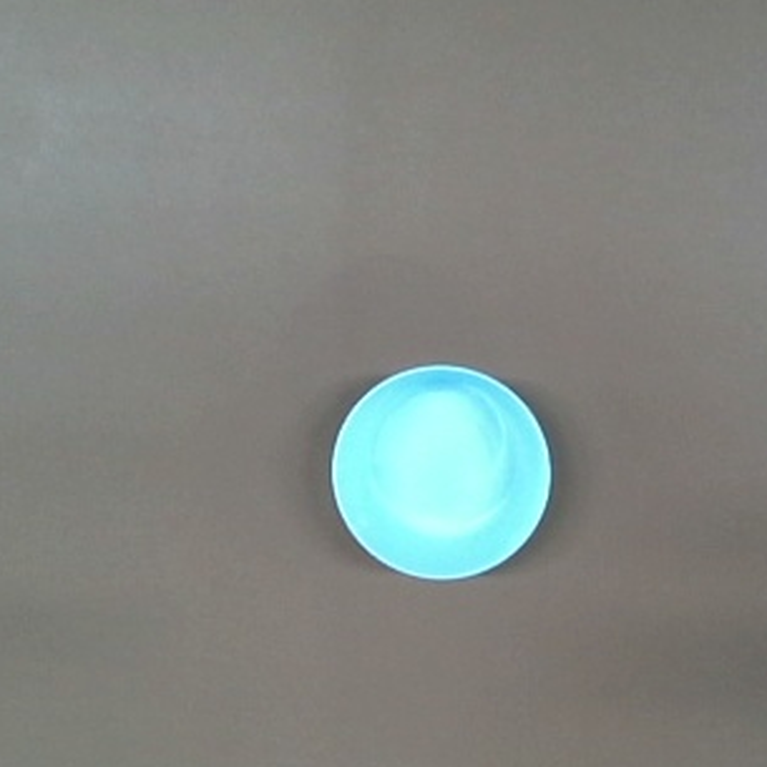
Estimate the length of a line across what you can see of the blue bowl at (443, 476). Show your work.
Actual size ≈ 12.2 cm
Edge pixels: (441, 365), (441, 579)
Size in pixels = 579 - 365 = 214 px
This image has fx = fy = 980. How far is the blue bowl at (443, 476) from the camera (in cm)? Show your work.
Depth = focal length · actual size / size in pixels = 980 · 12.2 / 214 = 55.9 cm
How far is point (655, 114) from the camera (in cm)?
54.1
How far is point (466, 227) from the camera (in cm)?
55.4
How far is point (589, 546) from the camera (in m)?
0.59
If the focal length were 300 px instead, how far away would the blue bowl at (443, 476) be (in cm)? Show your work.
Depth = focal length · actual size / size in pixels = 300 · 12.2 / 214 = 17.1 cm
